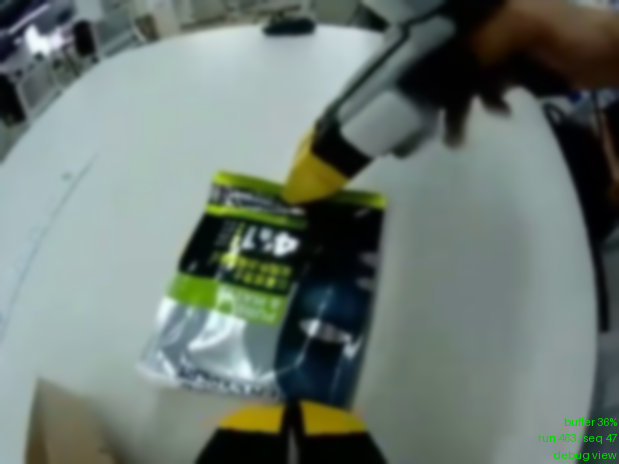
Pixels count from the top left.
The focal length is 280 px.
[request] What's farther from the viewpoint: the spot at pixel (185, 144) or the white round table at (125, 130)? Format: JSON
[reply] {"result": "white round table at (125, 130)"}
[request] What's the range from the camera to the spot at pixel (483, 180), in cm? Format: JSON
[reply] {"result_cm": 21}
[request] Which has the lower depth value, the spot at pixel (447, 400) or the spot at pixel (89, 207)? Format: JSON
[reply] {"result": "spot at pixel (447, 400)"}
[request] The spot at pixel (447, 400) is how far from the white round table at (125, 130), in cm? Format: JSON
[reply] {"result_cm": 42}
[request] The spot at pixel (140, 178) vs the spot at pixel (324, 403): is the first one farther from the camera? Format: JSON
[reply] {"result": true}
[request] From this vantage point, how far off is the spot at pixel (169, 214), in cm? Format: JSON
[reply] {"result_cm": 20}
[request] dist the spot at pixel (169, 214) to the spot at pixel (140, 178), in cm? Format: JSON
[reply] {"result_cm": 7}
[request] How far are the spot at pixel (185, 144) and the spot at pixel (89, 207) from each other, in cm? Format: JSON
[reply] {"result_cm": 12}
